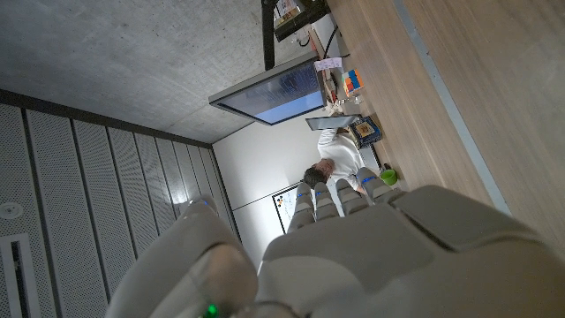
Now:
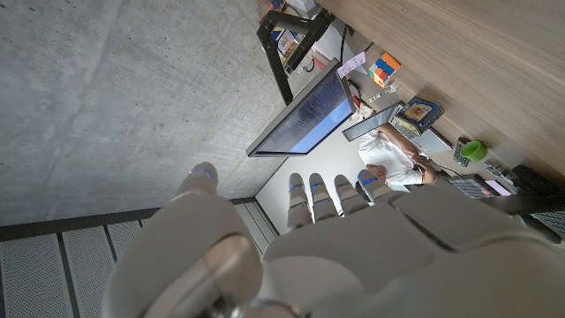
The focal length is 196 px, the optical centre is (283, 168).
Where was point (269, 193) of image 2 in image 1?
[227, 145]
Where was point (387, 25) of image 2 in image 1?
[360, 48]
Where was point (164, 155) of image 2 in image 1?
[120, 61]
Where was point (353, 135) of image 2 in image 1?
[318, 126]
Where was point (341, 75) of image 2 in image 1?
[317, 68]
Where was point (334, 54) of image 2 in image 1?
[325, 42]
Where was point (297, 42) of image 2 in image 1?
[298, 11]
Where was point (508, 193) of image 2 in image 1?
hidden
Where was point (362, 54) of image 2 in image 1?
[339, 59]
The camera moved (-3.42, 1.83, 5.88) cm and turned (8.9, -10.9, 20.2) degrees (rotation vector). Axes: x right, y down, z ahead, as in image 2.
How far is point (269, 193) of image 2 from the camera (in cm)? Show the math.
Same point in image 1: (227, 145)
Lens distortion: small
With the camera's turn undone = (227, 145) rotated by (-8.9, 10.9, -20.2) degrees = (266, 189)
Shift in y = 189 − 193 = -4 px, too small to triangulate
Depth ≈ 263.2 cm
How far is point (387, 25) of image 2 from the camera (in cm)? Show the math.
Same point in image 1: (360, 48)
Lens distortion: small, but non-square pixels can throw off triangulation
Depth ≈ 38.0 cm
